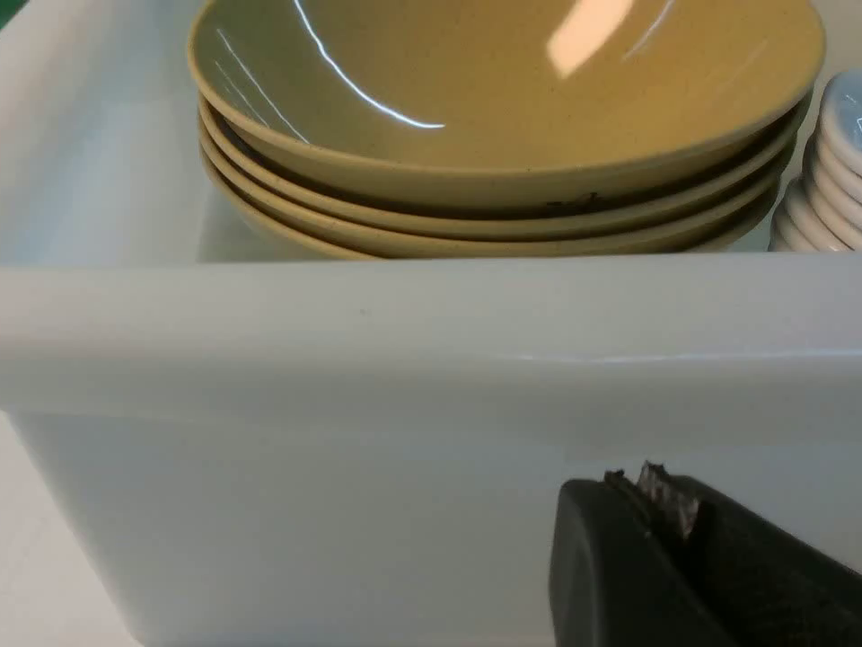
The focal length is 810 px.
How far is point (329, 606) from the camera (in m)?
0.230
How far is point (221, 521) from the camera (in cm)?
20.4
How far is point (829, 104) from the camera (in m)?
0.243
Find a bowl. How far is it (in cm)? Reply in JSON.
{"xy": [422, 110], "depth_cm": 39.4}
